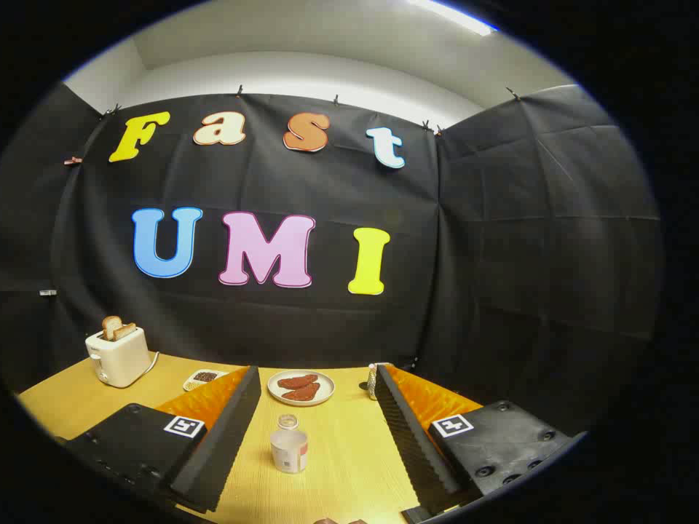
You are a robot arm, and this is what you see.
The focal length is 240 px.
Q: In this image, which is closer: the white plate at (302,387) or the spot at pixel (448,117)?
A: the white plate at (302,387)
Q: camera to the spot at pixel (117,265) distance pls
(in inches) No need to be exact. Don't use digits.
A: twenty-four inches
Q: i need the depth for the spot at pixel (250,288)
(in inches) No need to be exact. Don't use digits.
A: thirty-one inches
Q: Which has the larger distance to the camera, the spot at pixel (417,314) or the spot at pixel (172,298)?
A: the spot at pixel (417,314)
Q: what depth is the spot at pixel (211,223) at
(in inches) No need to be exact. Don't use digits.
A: thirty inches
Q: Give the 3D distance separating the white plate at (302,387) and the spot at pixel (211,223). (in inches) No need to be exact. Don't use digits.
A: twenty-eight inches
